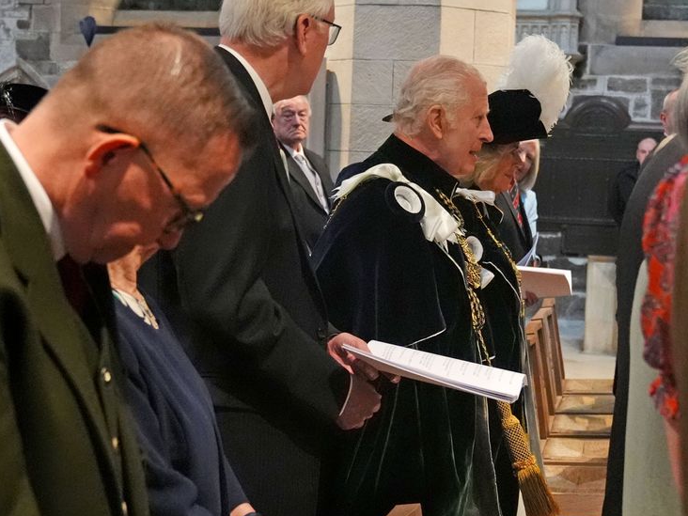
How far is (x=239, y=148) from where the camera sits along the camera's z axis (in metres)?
1.59

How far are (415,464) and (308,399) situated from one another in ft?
2.00

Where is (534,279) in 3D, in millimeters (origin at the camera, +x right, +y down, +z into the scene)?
(601, 68, 4265)

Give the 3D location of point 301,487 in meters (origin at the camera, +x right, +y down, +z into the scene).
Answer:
(-0.09, 0.46, 2.72)

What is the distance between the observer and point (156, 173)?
58.7 inches

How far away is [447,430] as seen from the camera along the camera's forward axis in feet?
10.4

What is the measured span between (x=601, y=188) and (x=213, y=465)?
32.4 feet

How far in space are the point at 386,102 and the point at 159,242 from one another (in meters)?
3.94

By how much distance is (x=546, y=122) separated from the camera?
4.27 m

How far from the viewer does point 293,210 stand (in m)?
2.67

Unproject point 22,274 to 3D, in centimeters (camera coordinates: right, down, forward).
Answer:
(-33, 2, 138)

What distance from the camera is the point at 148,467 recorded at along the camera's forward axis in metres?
1.86

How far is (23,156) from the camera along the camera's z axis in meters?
1.45

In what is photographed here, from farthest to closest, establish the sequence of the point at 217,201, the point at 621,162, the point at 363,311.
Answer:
the point at 621,162 > the point at 363,311 > the point at 217,201

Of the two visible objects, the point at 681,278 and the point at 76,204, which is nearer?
the point at 681,278

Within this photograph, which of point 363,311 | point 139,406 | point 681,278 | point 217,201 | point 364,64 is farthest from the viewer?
point 364,64

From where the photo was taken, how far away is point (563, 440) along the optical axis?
17.2 ft

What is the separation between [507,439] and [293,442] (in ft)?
2.82

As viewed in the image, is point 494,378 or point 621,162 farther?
point 621,162

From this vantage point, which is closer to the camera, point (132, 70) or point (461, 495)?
point (132, 70)

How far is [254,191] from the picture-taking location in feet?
8.31

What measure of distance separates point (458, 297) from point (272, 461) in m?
0.74

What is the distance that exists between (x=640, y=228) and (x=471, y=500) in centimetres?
80
